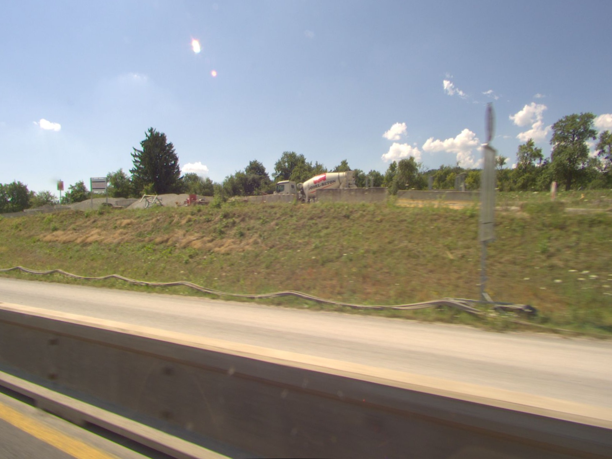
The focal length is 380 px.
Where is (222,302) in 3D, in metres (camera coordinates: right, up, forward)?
(-2.07, -1.74, 9.13)

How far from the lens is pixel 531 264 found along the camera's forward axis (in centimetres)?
1128

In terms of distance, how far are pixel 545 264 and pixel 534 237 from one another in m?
2.03

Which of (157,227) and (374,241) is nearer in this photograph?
(374,241)

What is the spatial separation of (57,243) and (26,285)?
13.2 m

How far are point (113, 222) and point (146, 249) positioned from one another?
25.8 feet

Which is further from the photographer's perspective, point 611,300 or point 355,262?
point 355,262

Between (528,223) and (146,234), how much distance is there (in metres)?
18.5

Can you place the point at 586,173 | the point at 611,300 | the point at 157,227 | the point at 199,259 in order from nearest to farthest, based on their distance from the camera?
the point at 611,300, the point at 199,259, the point at 157,227, the point at 586,173

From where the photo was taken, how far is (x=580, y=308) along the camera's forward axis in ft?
28.7

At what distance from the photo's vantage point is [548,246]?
12004 mm

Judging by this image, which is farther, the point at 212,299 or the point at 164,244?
the point at 164,244

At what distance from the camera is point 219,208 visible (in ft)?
70.3

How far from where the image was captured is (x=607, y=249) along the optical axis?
37.7 ft

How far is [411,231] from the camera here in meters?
14.8

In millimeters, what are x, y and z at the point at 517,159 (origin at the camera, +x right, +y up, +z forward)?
(38960, 12367, 71796)

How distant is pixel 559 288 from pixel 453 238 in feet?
13.0

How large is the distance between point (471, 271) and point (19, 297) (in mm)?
12826

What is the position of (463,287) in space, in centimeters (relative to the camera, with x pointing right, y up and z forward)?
(435, -156, 1067)

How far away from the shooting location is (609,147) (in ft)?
203

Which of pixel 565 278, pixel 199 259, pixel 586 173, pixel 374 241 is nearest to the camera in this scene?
pixel 565 278

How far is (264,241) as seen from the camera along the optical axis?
16764 mm

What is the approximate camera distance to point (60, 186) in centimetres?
3060
